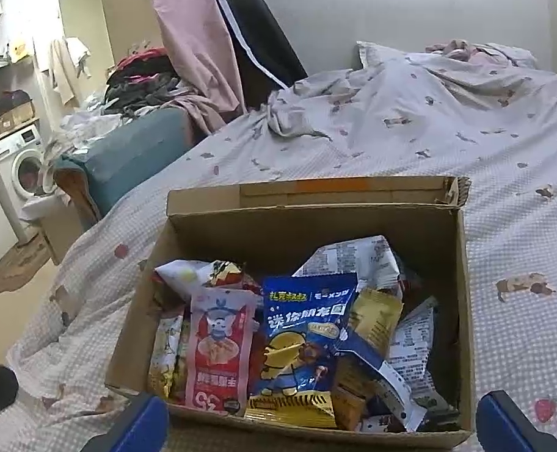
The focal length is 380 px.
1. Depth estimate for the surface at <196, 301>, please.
31.5 cm
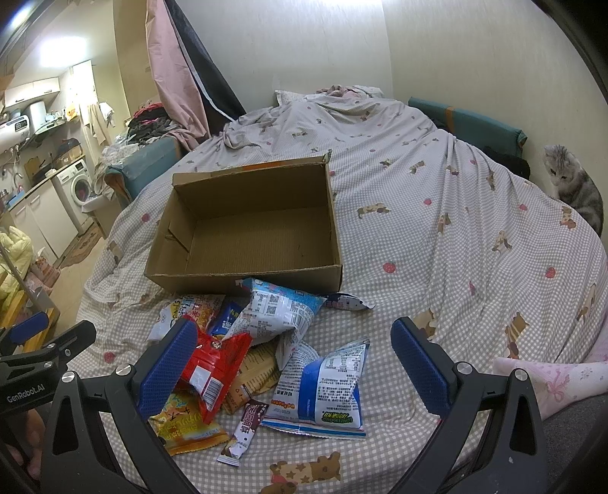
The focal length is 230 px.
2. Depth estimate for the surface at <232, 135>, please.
109.7 cm
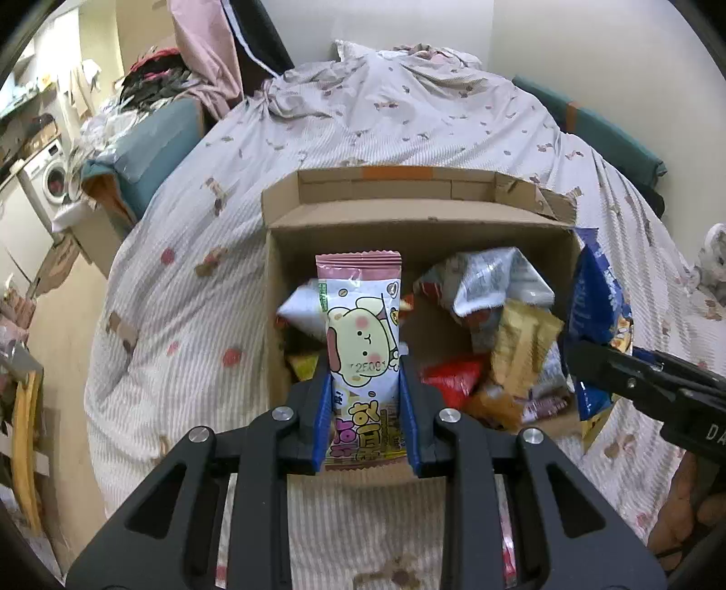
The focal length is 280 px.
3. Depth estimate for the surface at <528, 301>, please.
21.2 cm
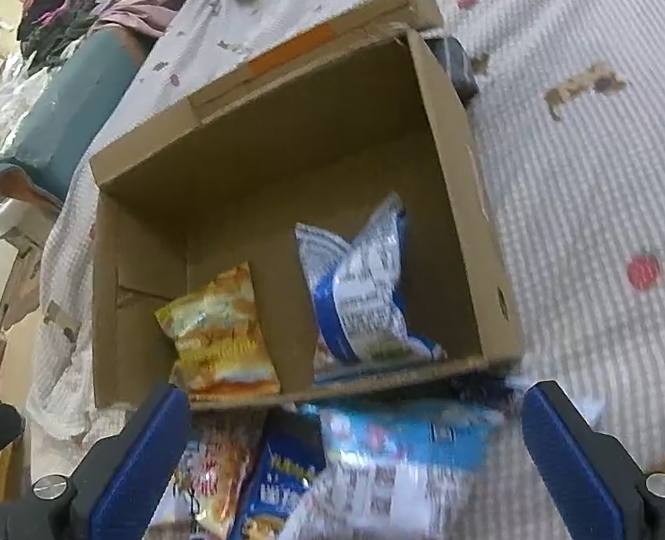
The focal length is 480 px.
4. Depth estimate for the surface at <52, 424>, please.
48.5 cm
